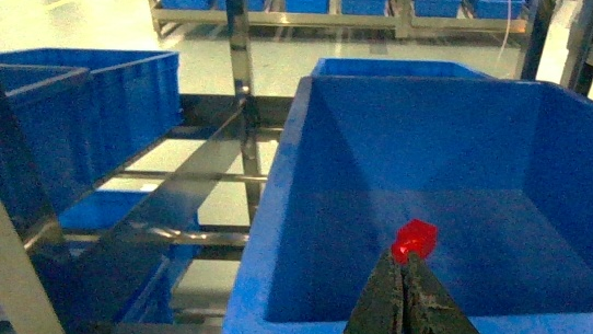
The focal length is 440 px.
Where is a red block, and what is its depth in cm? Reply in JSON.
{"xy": [415, 238], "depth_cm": 50.3}
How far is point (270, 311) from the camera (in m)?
0.19
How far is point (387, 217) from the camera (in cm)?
59.0
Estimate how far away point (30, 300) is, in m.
0.33
